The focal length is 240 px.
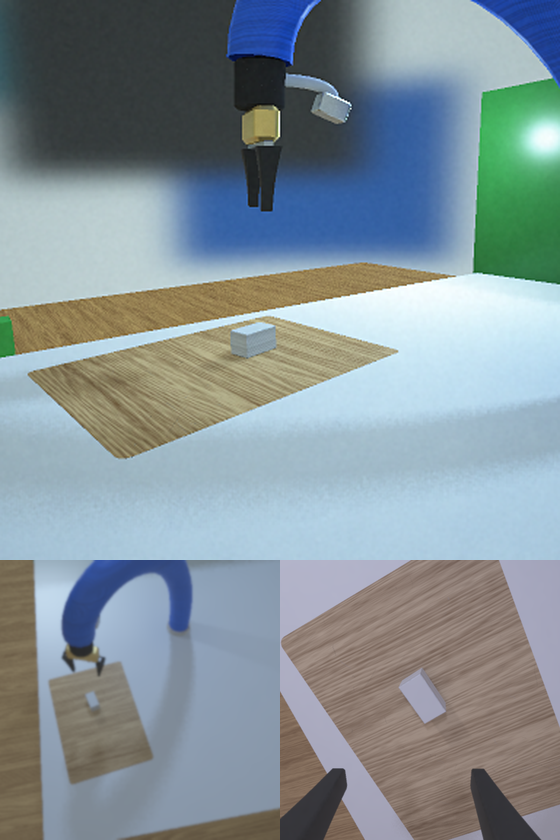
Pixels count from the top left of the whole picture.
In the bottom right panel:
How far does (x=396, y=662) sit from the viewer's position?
11.81 inches

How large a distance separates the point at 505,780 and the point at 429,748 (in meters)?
0.120

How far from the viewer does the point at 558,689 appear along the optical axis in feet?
0.973

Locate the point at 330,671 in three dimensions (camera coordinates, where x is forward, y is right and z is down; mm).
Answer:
(310, -113, -36)

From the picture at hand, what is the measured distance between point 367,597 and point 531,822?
39.4 centimetres

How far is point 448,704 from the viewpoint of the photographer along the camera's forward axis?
0.314m

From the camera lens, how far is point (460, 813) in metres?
0.375

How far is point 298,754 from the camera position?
1330 millimetres

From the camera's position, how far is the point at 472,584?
0.263 metres

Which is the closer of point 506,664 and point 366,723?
point 506,664

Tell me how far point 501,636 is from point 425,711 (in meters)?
0.124

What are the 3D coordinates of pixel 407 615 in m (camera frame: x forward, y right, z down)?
(0.279, -0.014, -0.098)

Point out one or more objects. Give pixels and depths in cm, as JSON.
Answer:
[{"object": "block", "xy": [423, 696], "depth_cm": 27.8}]

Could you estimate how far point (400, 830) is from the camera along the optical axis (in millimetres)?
397

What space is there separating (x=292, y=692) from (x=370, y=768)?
0.496 feet

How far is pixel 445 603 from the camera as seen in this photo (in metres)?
0.272

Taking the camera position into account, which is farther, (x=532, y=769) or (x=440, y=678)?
(x=532, y=769)
